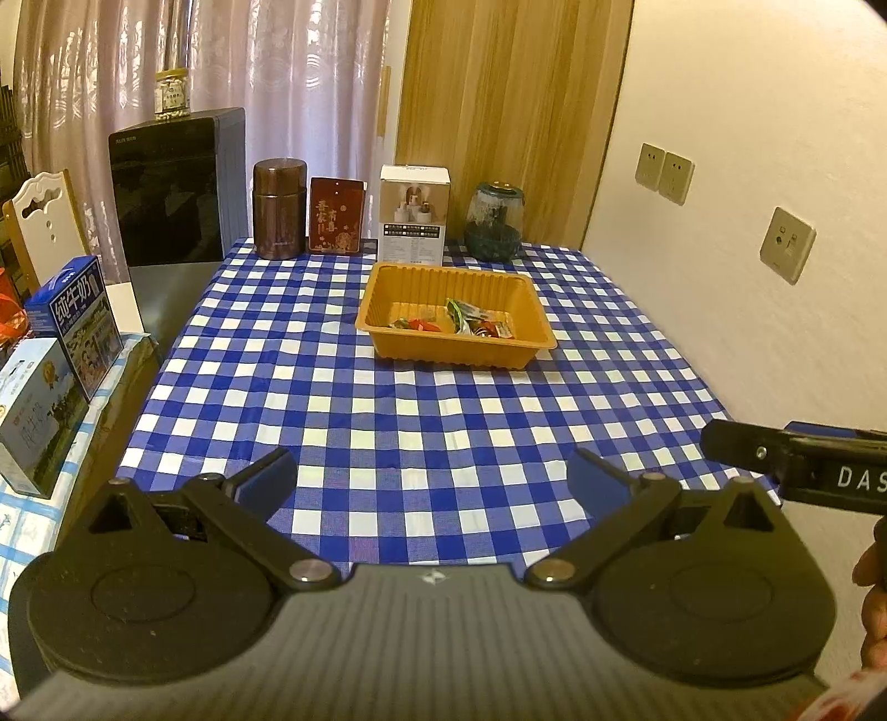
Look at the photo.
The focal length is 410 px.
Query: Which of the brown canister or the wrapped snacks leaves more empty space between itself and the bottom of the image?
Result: the brown canister
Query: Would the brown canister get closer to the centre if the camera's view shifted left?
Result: yes
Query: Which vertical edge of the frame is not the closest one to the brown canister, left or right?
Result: right
